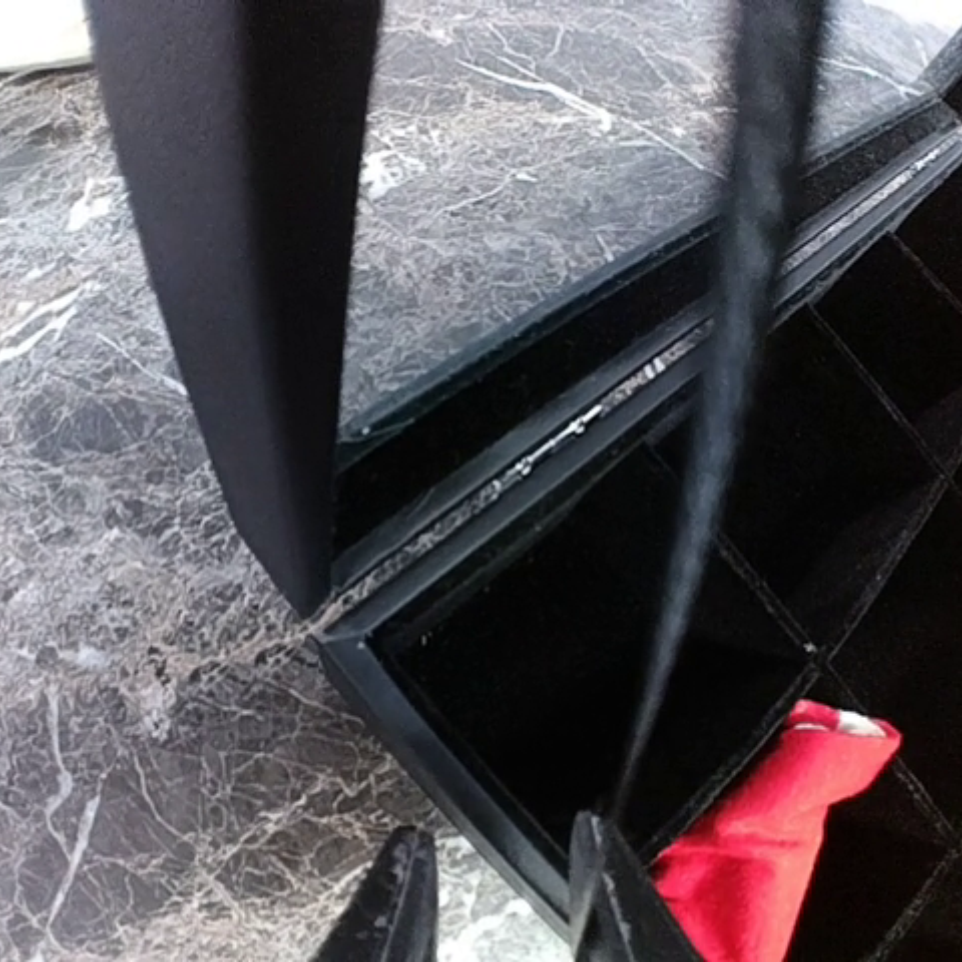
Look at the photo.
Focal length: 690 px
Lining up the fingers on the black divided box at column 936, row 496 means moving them 13.6 centimeters right and 1.0 centimeters up.
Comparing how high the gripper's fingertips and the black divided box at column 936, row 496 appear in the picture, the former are lower.
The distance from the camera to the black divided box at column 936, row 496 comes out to 18.1 centimeters.
